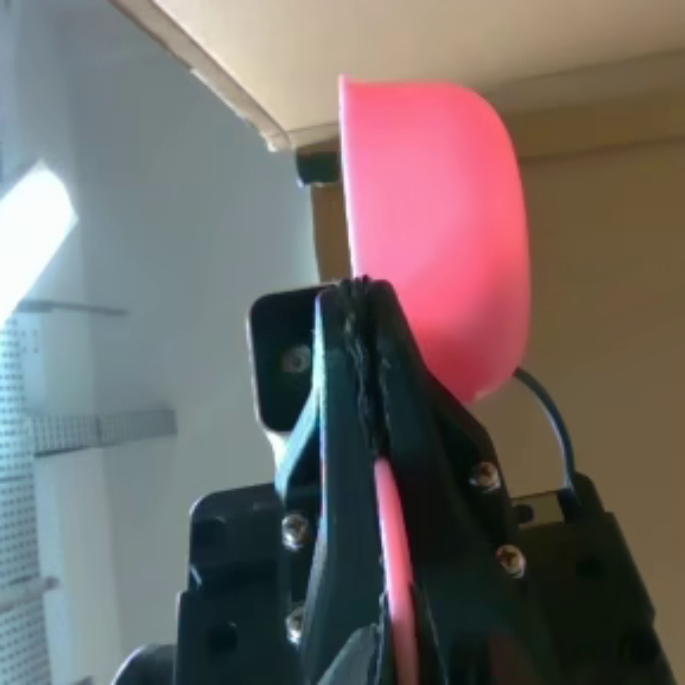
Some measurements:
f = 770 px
> What width must the gripper clear to close on the pink scoop seen at 430,159? Answer in inches. Number only.
1.2
> What's the span of the pink scoop seen at 430,159 along its longest direction? Answer in inches. Number only.
2.3
